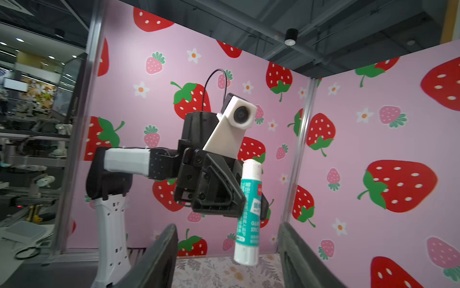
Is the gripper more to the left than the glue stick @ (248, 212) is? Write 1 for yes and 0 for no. 1
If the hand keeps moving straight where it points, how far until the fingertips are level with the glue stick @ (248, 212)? 3cm
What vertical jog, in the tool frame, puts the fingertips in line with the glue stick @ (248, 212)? 2cm down
